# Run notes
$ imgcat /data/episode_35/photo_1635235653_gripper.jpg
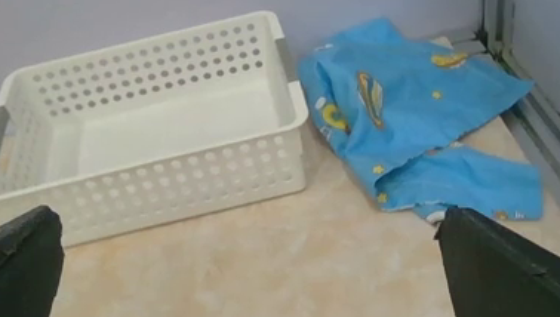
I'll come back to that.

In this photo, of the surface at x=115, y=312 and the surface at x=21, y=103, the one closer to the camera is the surface at x=115, y=312.
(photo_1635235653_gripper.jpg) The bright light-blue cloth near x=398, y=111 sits 61.7 cm from the camera.
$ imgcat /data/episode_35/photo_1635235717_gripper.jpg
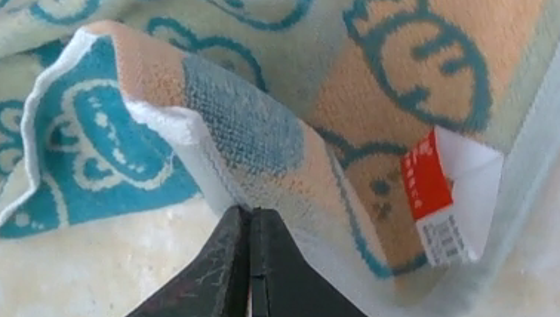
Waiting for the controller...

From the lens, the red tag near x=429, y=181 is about 22.0 cm away.
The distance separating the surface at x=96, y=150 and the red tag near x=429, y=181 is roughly 12.5 cm.
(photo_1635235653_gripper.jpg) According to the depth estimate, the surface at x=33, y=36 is 70.2 cm from the camera.
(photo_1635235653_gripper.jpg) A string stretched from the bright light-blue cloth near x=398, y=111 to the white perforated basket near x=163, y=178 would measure 23.3 cm.
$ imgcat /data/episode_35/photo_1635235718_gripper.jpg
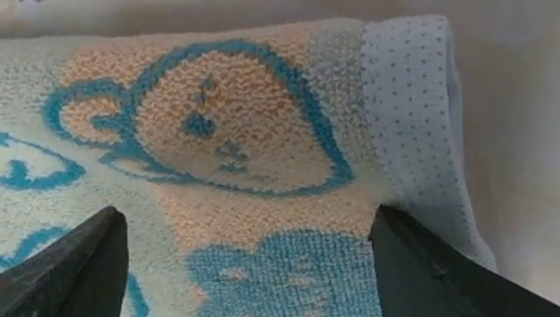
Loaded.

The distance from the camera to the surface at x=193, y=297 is 18.2 cm.
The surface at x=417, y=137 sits 12.3 cm from the camera.
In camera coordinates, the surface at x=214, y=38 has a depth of 13.8 cm.
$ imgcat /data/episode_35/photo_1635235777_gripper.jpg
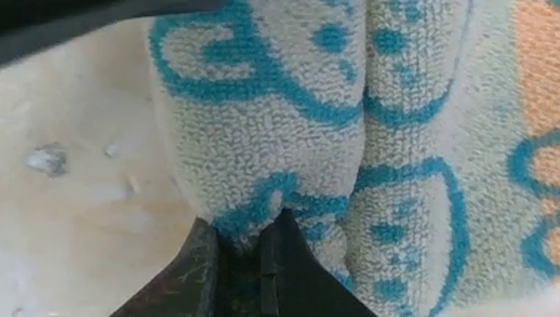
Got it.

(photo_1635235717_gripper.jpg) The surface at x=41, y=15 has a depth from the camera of 25.4 cm.
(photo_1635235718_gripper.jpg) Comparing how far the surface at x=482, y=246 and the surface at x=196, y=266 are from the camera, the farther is the surface at x=196, y=266.
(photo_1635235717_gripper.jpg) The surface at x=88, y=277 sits 28.7 cm from the camera.
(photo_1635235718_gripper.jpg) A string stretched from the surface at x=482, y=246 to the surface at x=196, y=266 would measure 7.7 cm.
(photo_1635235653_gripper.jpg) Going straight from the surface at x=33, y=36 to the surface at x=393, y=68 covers 39.5 cm.
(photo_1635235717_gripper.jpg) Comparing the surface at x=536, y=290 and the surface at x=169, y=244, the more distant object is the surface at x=169, y=244.
